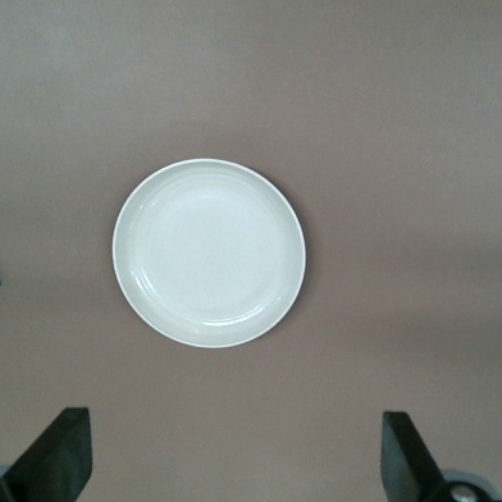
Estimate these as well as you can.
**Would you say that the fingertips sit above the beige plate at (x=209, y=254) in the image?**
no

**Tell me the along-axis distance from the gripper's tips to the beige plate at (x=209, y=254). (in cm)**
36.6cm

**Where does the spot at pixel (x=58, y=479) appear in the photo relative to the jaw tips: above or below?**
below

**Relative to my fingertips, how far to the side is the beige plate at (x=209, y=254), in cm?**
left by 5.4cm

